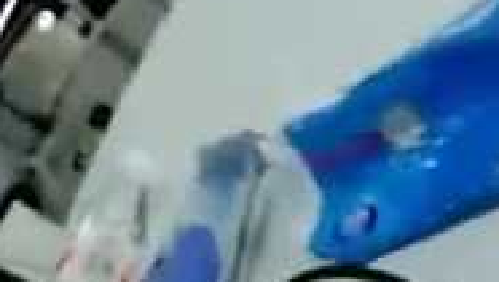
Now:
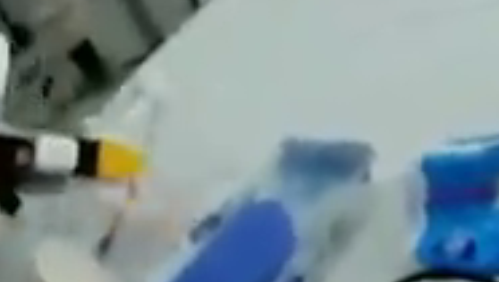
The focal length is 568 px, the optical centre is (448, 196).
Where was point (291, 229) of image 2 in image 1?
[216, 250]
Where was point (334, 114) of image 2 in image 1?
[251, 101]
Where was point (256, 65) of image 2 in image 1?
[193, 77]
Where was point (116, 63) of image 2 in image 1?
hidden
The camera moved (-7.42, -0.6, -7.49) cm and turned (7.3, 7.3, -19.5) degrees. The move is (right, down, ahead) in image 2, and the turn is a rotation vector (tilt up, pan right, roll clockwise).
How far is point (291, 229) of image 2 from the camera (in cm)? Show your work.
Same point in image 1: (216, 250)
Lens distortion: too large to triangulate
Estimated depth ~ 33.4 cm
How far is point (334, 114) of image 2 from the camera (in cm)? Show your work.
Same point in image 1: (251, 101)
Lens distortion: too large to triangulate
Estimated depth ~ 45.2 cm
